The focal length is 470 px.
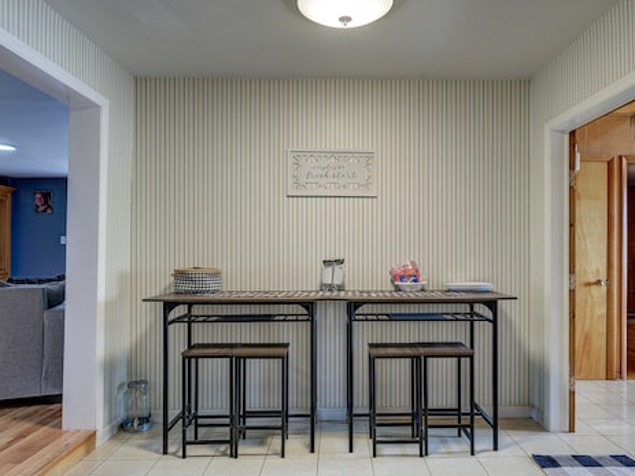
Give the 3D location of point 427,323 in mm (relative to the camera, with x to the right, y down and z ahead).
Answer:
(800, 620, 3373)

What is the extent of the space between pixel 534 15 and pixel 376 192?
143cm

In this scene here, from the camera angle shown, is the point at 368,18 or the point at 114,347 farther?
the point at 114,347

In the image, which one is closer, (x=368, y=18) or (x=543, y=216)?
(x=368, y=18)

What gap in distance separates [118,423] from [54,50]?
2320mm

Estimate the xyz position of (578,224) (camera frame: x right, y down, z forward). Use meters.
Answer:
(2.44, -0.13, 4.30)

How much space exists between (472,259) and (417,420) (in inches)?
47.7

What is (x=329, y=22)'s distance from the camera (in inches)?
95.3

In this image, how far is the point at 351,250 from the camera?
337 centimetres

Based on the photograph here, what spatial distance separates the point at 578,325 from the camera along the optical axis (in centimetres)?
428

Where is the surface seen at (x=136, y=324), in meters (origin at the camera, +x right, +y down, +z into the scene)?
(-1.28, 0.61, 3.37)

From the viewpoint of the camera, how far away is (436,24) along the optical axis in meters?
2.60

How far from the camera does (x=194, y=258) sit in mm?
3394

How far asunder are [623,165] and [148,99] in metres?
4.20

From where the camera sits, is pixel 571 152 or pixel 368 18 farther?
pixel 571 152

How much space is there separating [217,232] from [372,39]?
165 cm

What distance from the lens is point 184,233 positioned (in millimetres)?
3403

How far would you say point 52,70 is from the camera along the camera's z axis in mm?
2545

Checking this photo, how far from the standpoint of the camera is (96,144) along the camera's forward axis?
9.80ft

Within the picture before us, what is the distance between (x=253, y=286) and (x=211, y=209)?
24.5 inches

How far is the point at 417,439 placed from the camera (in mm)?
2819
